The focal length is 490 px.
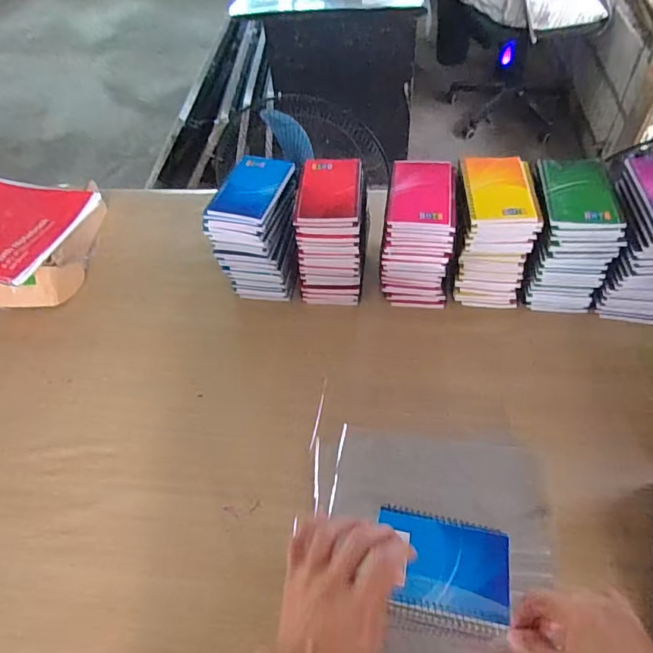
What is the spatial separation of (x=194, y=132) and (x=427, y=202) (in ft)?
6.960

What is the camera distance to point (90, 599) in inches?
22.23

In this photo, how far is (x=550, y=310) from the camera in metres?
0.748

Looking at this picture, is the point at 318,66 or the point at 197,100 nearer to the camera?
the point at 318,66

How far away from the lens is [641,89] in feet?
6.757

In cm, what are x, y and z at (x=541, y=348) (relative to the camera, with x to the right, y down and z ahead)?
(30.5, 3.2, 69.8)

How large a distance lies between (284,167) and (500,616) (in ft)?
2.058

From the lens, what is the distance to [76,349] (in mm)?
774

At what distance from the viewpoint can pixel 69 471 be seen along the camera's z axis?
0.645 m

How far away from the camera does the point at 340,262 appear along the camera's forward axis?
725 millimetres

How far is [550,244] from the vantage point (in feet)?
2.141

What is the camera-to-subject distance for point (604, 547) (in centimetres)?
54.5

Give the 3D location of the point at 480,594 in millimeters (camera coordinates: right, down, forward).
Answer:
(146, 256, 467)

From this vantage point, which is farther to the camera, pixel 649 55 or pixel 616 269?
pixel 649 55

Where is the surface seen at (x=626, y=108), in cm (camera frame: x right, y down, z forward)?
(136.6, -99.3, 223.1)

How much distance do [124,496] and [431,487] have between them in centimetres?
38.2

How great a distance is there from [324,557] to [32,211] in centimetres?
86.1

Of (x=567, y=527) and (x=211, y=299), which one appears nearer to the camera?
(x=567, y=527)

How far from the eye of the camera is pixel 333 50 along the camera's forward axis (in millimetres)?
2053

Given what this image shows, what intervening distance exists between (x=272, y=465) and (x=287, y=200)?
0.384 m

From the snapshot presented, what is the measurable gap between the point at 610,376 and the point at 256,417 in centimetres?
48.6

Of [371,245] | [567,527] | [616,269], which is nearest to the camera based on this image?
[567,527]

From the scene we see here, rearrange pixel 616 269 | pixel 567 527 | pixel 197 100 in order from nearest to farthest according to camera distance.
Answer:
pixel 567 527, pixel 616 269, pixel 197 100
